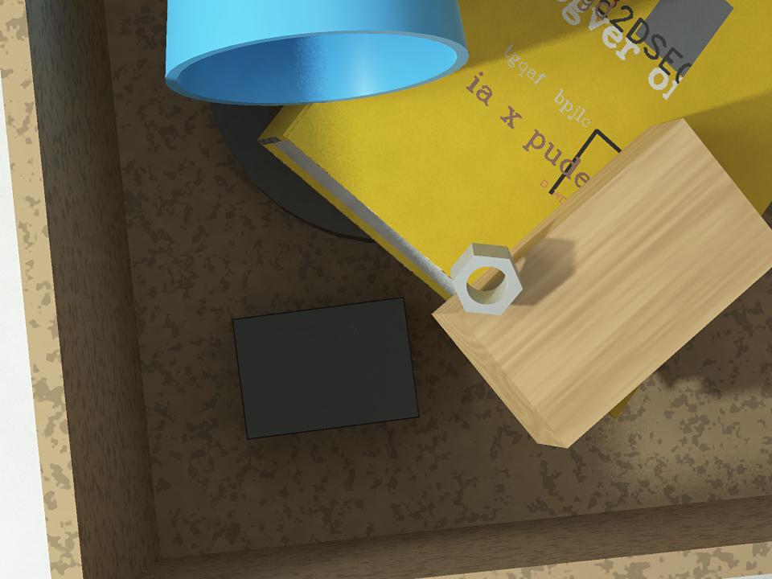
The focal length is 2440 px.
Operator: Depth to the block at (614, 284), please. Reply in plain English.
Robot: The block at (614, 284) is at a depth of 64.5 centimeters.
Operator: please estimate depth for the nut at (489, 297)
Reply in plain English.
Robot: The camera is separated from the nut at (489, 297) by 63.3 centimeters.
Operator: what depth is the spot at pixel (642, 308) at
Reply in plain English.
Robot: The camera is separated from the spot at pixel (642, 308) by 64.7 centimeters.
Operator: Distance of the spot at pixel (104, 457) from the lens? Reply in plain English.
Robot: Relative to the camera, the spot at pixel (104, 457) sits at a depth of 62.7 centimeters.
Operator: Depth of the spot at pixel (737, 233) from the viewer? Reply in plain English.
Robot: Along the camera's viewing axis, the spot at pixel (737, 233) is 65.3 centimeters out.
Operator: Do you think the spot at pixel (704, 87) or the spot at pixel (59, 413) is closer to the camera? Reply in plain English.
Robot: Depth-wise, of the spot at pixel (704, 87) and the spot at pixel (59, 413), the nearer is the spot at pixel (59, 413).
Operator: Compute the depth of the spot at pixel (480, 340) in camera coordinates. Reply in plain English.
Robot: The camera's distance to the spot at pixel (480, 340) comes out to 63.7 centimeters.
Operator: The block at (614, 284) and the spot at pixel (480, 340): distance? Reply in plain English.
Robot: Between the block at (614, 284) and the spot at pixel (480, 340), the distance is 4.0 centimeters.
